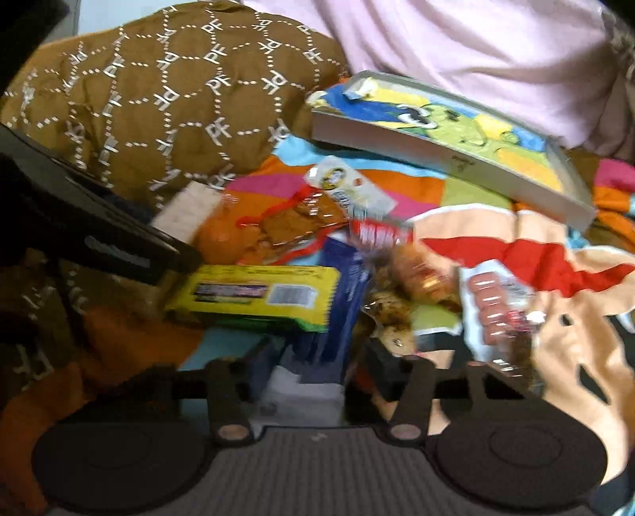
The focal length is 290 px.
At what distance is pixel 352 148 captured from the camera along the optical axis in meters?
0.328

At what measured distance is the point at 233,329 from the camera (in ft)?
0.554

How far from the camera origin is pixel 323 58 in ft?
1.152

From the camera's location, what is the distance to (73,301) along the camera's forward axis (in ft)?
0.456

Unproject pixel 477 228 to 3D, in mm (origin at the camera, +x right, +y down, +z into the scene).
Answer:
(150, -44, 249)

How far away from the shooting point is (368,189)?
0.245 m

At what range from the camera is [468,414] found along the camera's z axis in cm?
5.8

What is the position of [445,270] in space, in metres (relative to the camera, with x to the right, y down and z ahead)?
(0.112, -0.004, 0.246)

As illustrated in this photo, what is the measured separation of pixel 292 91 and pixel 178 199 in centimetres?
21.7

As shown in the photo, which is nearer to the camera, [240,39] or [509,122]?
[240,39]

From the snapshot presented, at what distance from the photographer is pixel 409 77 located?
408mm

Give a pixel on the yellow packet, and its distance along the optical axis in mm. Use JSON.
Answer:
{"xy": [258, 296], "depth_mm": 171}

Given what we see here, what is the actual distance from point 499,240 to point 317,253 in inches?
6.99

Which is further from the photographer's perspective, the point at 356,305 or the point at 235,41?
the point at 235,41

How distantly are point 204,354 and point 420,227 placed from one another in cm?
20.4

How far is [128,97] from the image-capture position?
0.818 ft

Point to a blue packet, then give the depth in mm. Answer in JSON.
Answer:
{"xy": [337, 302], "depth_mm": 170}

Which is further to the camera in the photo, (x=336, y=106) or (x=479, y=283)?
(x=336, y=106)

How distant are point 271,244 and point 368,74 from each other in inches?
15.42
